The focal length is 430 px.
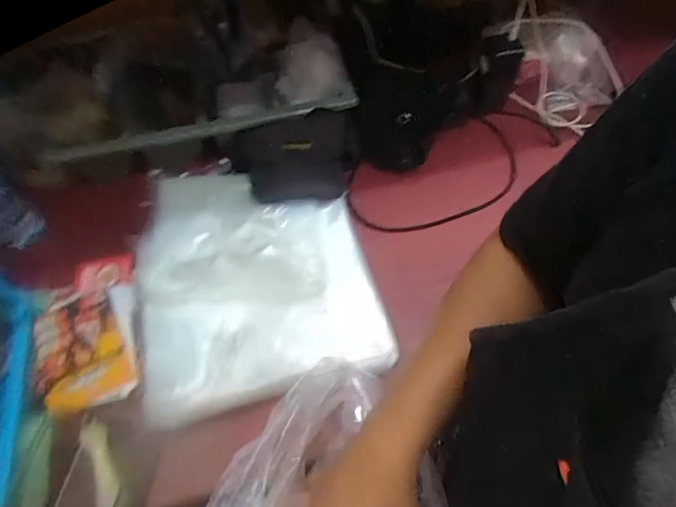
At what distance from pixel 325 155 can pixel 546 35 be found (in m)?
0.41

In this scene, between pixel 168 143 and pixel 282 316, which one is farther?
pixel 168 143

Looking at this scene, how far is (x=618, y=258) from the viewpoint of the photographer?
0.35 meters

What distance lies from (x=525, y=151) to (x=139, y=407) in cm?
69.1

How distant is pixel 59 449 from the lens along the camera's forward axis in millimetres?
497

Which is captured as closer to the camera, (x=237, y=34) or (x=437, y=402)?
(x=437, y=402)

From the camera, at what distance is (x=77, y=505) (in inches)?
19.49

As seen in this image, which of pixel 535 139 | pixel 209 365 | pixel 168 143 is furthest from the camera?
pixel 535 139

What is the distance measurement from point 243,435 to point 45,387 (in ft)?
0.83

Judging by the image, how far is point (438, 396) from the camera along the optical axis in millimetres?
354

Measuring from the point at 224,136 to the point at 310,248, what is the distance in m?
0.25

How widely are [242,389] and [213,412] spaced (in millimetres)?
42

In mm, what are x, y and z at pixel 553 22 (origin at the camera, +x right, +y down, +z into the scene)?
(348, -373, 694)

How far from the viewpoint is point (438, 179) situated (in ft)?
2.32

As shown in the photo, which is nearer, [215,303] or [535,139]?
[215,303]

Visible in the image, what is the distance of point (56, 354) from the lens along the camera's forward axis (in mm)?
553

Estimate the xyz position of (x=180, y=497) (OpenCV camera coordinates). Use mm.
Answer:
(-185, 287, 505)

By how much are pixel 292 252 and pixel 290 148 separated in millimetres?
206

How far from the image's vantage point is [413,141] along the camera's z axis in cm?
88.8

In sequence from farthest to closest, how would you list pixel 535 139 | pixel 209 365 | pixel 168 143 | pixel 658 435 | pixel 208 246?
pixel 535 139 → pixel 168 143 → pixel 208 246 → pixel 209 365 → pixel 658 435

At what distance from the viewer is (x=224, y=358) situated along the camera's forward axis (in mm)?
533

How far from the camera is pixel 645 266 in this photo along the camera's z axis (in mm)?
347

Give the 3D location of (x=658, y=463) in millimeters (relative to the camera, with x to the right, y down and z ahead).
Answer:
(142, 93, 190)
